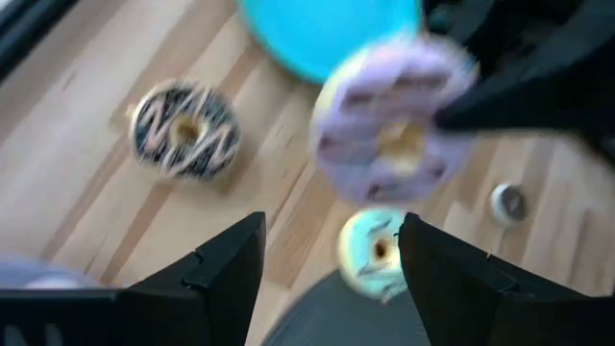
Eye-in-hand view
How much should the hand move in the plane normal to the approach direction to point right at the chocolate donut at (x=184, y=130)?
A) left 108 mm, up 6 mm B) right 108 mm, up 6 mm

A

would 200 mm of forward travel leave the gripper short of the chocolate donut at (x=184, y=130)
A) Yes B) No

B

